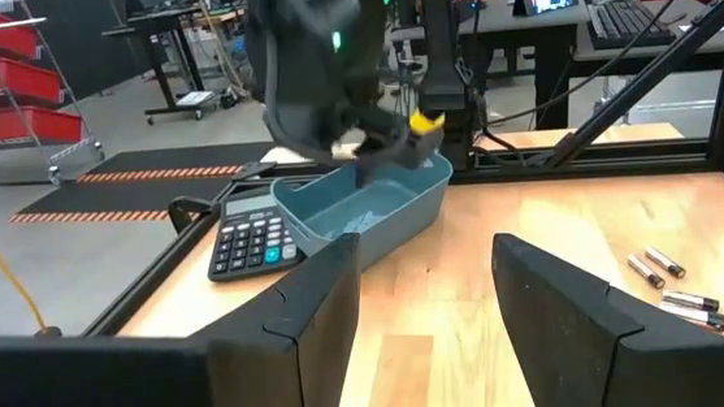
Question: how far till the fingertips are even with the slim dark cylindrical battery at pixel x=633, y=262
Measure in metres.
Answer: 0.282 metres

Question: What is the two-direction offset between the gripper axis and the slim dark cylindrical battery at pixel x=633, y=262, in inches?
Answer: right 9.3 inches / down 6.9 inches

